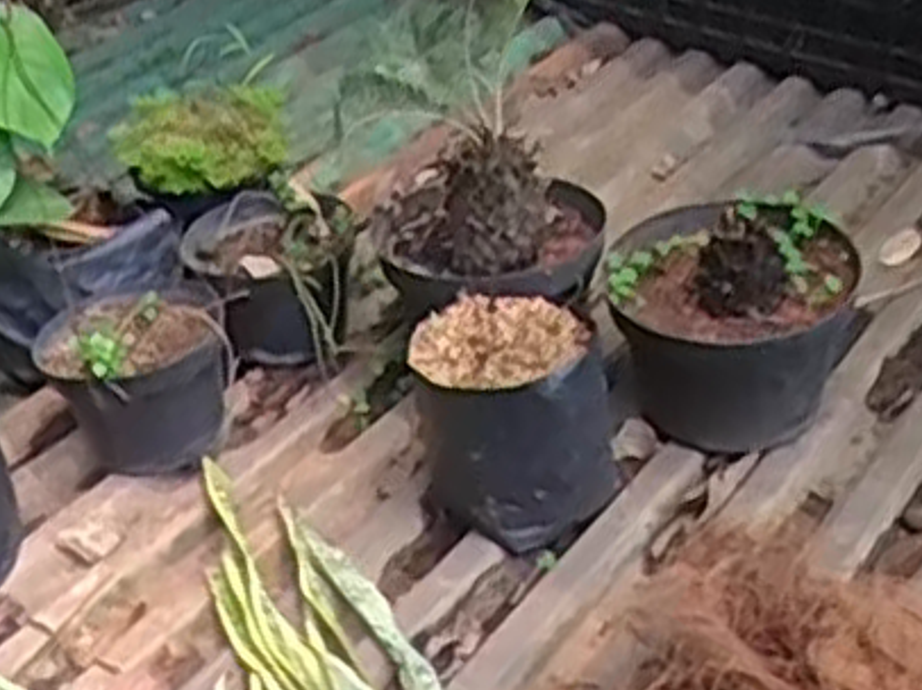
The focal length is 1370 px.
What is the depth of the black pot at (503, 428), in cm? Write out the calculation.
Edges: (513, 295), (513, 553)
Real span ≈ 22.0 cm
Span in the image = 553 - 295 = 258 px
Depth = focal length × real span / span in the image = 1370 × 22.0 / 258 = 116.8 cm
